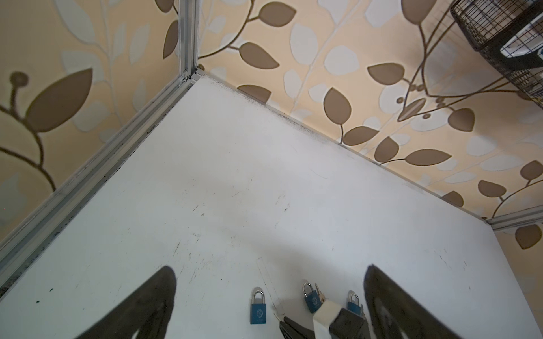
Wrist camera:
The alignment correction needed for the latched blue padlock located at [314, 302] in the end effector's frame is 7.7cm to the right and 25.2cm down.
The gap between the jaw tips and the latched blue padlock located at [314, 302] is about 29.6cm.
